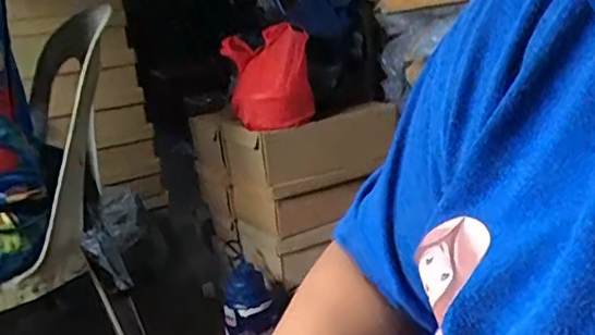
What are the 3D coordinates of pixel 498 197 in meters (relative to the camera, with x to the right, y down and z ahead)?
(0.072, 0.011, 0.218)

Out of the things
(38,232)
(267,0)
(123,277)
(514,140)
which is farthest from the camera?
(267,0)

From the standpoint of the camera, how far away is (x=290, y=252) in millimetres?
1157

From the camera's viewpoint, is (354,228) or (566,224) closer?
(566,224)

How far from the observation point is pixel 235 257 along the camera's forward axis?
115.1 centimetres

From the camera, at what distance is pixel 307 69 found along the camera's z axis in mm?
1118

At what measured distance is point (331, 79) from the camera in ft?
3.874

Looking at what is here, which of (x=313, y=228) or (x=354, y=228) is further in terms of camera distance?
(x=313, y=228)

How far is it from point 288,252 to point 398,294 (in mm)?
842

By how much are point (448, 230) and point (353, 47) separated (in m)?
1.025

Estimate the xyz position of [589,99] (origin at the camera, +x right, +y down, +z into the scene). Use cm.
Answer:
(9.2, -2.1, 19.1)

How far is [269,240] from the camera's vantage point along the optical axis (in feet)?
4.013

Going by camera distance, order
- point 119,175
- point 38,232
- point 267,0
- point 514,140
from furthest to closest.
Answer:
point 267,0
point 119,175
point 38,232
point 514,140

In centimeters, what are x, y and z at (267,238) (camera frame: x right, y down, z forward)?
(-6.0, 14.4, 122.1)

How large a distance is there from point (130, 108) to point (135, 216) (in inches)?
16.35

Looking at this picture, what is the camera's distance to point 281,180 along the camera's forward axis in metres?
1.164

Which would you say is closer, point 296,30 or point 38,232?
point 38,232

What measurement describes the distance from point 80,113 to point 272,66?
0.371m

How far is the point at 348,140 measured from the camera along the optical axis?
123.6 centimetres

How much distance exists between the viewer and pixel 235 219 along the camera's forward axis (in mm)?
1252

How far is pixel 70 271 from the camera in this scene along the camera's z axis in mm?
949

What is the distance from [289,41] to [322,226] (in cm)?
36.6

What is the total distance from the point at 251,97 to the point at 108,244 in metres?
0.360
